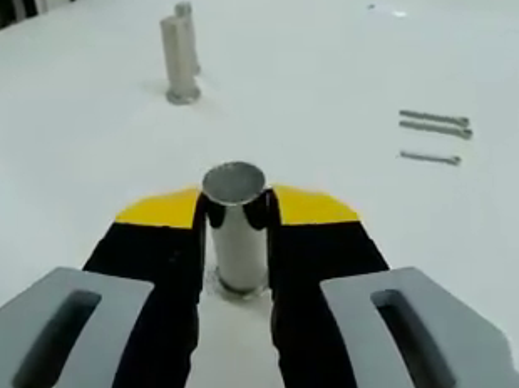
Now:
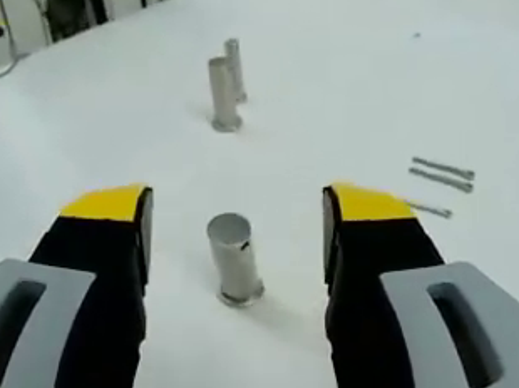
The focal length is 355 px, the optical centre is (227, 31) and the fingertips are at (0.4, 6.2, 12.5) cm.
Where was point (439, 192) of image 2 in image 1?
[436, 141]
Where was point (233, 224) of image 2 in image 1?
[240, 177]
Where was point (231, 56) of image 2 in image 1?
[185, 19]
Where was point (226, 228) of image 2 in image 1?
[230, 183]
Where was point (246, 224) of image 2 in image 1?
[259, 176]
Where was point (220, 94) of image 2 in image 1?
[175, 62]
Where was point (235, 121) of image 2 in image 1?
[192, 92]
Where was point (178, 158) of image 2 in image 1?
[132, 136]
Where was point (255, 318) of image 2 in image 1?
[258, 312]
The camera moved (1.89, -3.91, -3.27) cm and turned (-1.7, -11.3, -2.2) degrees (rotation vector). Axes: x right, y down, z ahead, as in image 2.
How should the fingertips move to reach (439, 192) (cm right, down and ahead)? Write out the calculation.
In image 1: (436, 141)
Lens distortion: too large to triangulate
Depth by eye ≈ 19.6 cm
Right of the camera ≈ 14.7 cm
Down from the camera ≈ 11.2 cm
From the fingertips = (right, down, depth) − fingertips = (14.7, 11.2, 19.6) − (0.4, 6.2, 12.5) = (14.3, 5.0, 7.1) cm
Would closing now pinch that exact spot? no
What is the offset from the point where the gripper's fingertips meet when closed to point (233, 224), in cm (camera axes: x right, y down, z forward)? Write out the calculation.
In image 1: (240, 177)
Lens distortion: large, but it mostly cancels out here
With the camera's turn undone = (240, 177) rotated by (1.7, 11.3, 2.2) degrees = (305, 170)
Parallax in x = 305 − 233 = 72 px
Pixels from centre = 305 − 227 = 78 px
Depth = (focal length × move right − pixels from centre × move ahead) / parallax = (355 × 1.89 − 78 × (-3.27)) / 72 = (670.95 − (-255.06)) / 72 = 926.01 / 72 = 12.9 cm
Right of the camera ≈ 0.3 cm
Down from the camera ≈ 7.9 cm
From the fingertips = (right, down, depth) − fingertips = (0.3, 7.9, 12.9) − (0.4, 6.2, 12.5) = (-0.1, 1.7, 0.4) cm
Would closing now pinch that exact spot? maybe
